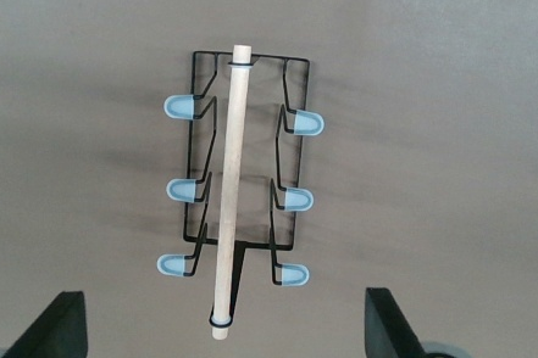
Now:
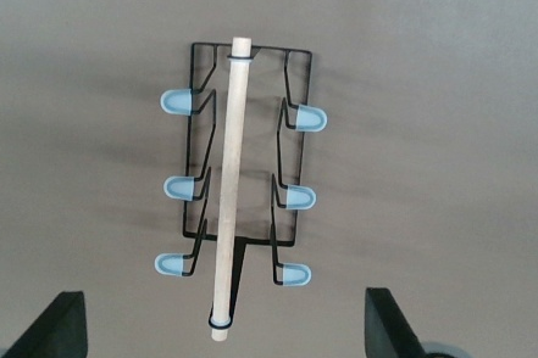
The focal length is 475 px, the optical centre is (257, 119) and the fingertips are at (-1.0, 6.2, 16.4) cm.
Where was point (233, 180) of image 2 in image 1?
[234, 182]
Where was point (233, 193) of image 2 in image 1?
[234, 194]
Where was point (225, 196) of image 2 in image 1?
[225, 197]
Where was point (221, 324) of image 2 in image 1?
[221, 323]
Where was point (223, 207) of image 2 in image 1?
[224, 208]
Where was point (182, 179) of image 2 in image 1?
[184, 182]
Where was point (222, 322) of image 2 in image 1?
[223, 320]
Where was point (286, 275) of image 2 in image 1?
[284, 275]
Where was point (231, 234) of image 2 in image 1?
[231, 235]
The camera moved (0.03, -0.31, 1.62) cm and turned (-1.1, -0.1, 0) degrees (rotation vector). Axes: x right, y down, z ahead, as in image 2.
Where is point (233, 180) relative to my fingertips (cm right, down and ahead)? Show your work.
In image 1: (234, 182)
Lens distortion: small
Corrected for the turn = (234, 182) rotated by (1.1, 0.1, 0) degrees = (235, 173)
Shift in y = 173 - 180 = -7 px, too small to triangulate
Depth by eye ≈ 36.1 cm
Right of the camera = (x - centre x) * depth / focal length = (233 - 257) * 36.1 / 475 = -1.8 cm
Down from the camera = (y - centre y) * depth / focal length = (180 - 119) * 36.1 / 475 = 4.6 cm
From the fingertips = (right, down, depth) - fingertips = (-1.8, 4.6, 36.1) - (-1.0, 6.2, 16.4) = (-0.8, -1.6, 19.7) cm
Between the fingers? no
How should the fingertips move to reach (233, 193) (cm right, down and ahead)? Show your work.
In image 1: (234, 194)
Lens distortion: small
Corrected for the turn = (234, 194) rotated by (1.1, 0.1, 0) degrees = (235, 185)
Shift in y = 185 - 193 = -8 px, too small to triangulate
Depth by eye ≈ 36.3 cm
Right of the camera = (x - centre x) * depth / focal length = (233 - 257) * 36.3 / 475 = -1.8 cm
Down from the camera = (y - centre y) * depth / focal length = (193 - 119) * 36.3 / 475 = 5.7 cm
From the fingertips = (right, down, depth) - fingertips = (-1.8, 5.7, 36.3) - (-1.0, 6.2, 16.4) = (-0.8, -0.5, 19.9) cm
Between the fingers? no
